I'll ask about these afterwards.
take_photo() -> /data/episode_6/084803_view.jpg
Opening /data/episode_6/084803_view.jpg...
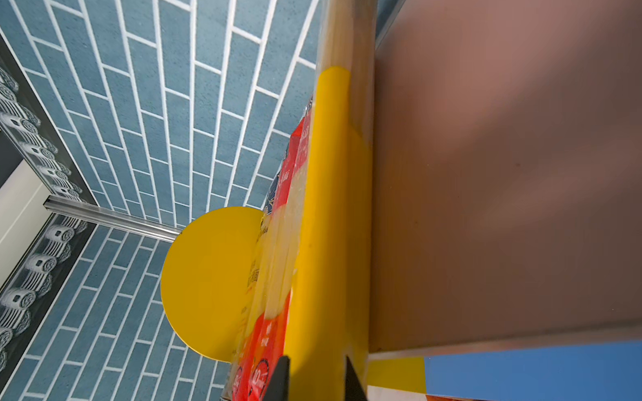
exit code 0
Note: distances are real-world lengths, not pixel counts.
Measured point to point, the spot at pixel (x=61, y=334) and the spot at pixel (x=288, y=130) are 68.4 cm apart.
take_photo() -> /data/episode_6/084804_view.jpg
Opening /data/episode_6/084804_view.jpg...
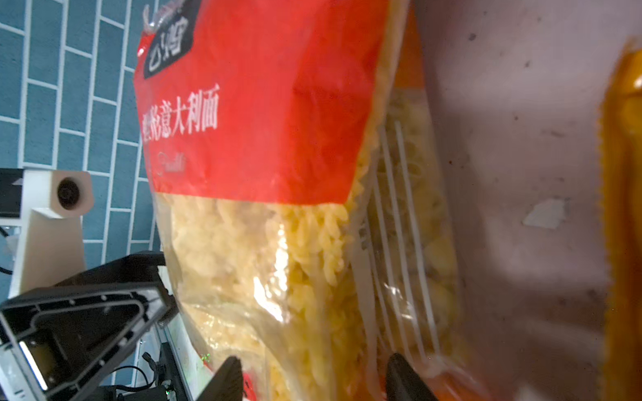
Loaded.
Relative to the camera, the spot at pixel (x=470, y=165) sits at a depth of 11.8 cm.
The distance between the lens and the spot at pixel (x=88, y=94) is 46.8 cm.
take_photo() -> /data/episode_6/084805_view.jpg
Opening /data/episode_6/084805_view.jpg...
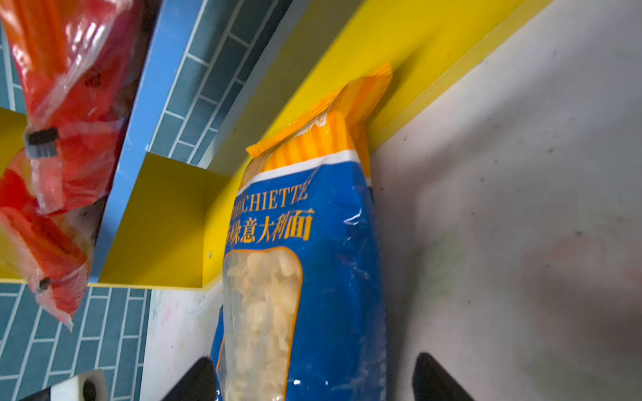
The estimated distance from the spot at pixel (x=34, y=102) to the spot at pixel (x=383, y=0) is 21.9 cm.
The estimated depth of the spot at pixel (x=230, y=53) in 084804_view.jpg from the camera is 9.7 cm.
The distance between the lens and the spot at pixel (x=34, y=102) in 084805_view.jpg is 11.5 cm.
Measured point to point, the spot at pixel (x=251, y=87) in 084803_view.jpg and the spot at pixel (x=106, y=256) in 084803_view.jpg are 63.6 cm apart.
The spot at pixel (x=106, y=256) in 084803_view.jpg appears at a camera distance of 70.2 cm.
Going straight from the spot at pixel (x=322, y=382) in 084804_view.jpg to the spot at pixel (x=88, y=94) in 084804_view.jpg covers 60.2 cm.
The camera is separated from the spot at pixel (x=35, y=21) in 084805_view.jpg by 9.8 cm.
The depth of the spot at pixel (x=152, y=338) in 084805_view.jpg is 59.7 cm.
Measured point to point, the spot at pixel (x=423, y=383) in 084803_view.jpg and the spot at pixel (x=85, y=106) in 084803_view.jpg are 66.4 cm apart.
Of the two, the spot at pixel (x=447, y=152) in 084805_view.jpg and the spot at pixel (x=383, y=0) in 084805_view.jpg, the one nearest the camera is the spot at pixel (x=447, y=152) in 084805_view.jpg.
